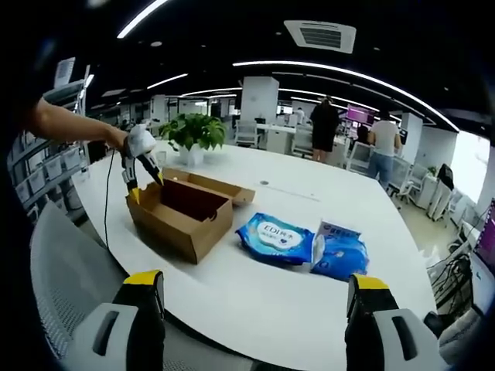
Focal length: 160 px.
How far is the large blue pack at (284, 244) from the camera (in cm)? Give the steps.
Real span ≈ 17.3 cm
Edges: (239, 229), (311, 253)
Span in pixels = √((311 − 239)² + (253 − 229)²) = 76 px
Depth = focal length × real span ÷ span in pixels = 160 × 17.3 ÷ 76 = 36.4 cm
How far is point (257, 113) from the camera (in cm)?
510.6
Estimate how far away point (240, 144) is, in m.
3.551
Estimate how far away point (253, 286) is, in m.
0.291
